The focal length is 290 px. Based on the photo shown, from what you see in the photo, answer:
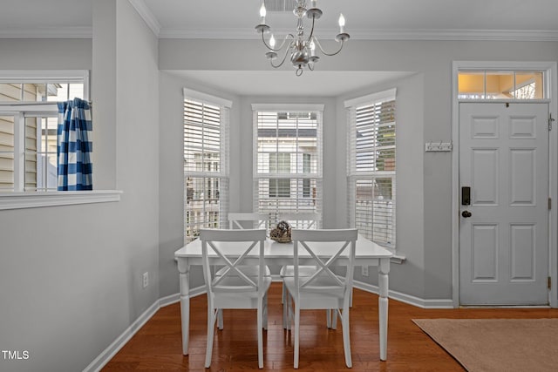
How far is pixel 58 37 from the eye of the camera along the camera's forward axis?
3.07 m

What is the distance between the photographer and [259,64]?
303cm

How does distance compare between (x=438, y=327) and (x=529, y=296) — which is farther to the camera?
(x=529, y=296)

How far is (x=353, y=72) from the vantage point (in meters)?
3.08

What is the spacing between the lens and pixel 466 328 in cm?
254

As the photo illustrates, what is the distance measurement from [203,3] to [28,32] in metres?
2.01

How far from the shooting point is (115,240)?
2.19 m

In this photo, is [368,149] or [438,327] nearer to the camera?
[438,327]

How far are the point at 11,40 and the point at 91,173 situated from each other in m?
2.12

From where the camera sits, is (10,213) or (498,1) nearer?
(10,213)

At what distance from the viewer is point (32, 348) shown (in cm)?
142

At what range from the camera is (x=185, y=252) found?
212 centimetres

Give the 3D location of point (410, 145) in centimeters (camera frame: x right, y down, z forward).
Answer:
(140, -44, 312)

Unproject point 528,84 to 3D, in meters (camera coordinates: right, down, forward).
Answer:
(2.64, -1.07, 3.09)

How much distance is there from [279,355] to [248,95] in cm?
293

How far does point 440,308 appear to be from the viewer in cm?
297

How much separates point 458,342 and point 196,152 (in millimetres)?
3030

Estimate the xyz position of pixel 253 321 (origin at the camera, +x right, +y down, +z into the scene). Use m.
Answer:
(-0.23, 1.24, 2.66)

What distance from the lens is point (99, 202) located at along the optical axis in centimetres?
198

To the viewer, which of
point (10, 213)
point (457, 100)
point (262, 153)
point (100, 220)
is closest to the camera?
point (10, 213)

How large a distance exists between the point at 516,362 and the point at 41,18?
4947mm

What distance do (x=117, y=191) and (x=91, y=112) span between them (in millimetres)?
695

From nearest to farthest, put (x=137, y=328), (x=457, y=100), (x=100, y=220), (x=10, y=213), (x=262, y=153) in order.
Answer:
(x=10, y=213)
(x=100, y=220)
(x=137, y=328)
(x=457, y=100)
(x=262, y=153)
